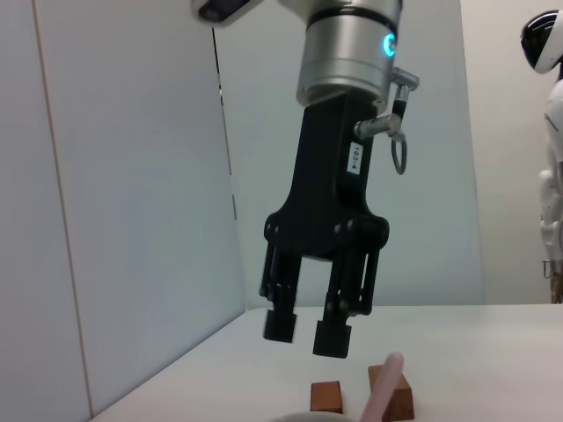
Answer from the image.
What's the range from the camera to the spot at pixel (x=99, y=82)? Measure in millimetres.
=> ~630 mm
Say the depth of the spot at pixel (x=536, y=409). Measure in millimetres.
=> ~476 mm
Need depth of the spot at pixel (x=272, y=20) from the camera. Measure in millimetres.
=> ~886 mm
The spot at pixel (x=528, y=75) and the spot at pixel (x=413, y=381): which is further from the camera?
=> the spot at pixel (x=528, y=75)
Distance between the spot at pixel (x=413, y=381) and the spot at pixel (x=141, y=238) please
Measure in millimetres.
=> ~366 mm
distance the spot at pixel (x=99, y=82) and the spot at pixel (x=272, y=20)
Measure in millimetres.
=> ~363 mm
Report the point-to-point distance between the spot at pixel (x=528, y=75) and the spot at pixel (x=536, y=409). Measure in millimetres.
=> ~2048 mm
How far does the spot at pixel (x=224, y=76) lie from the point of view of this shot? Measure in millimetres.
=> ~919 mm
